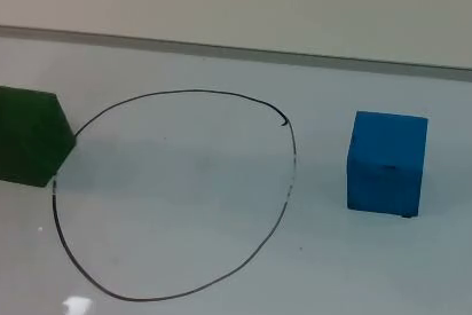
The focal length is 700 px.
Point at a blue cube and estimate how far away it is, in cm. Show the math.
Pixel: (386, 162)
Endpoints: (380, 212), (391, 114)
Size in the image = √((391 − 380)² + (212 − 114)²) = 99 px
Physical size ≈ 6.6 cm
Distance = focal length × physical size / size in the image = 700 × 6.6 / 99 = 46.7 cm
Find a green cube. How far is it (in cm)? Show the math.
Pixel: (20, 135)
Endpoints: (16, 182), (29, 89)
Size in the image = √((29 − 16)² + (182 − 89)²) = 94 px
Physical size ≈ 6.8 cm
Distance = focal length × physical size / size in the image = 700 × 6.8 / 94 = 50.6 cm
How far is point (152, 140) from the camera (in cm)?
53.7
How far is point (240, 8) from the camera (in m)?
0.66
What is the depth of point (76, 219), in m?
0.49
